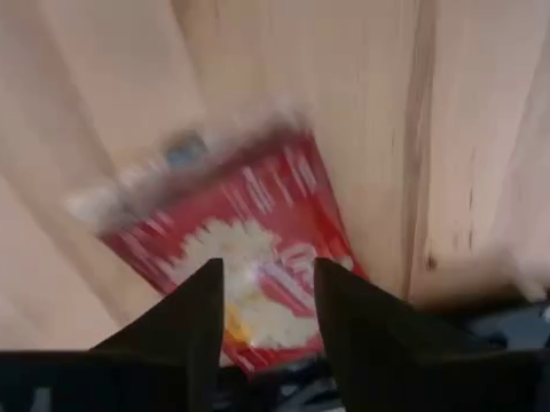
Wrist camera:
the point at (37, 215) camera range: 16 centimetres
more distant of the point at (47, 52) / the point at (453, 133): the point at (453, 133)
the point at (453, 133) / the point at (309, 61) distance: 8 centimetres
the point at (9, 386) z distance from camera: 3 centimetres
the point at (5, 98) range from camera: 13 centimetres
true distance the point at (47, 52) to the point at (37, 215): 7 centimetres
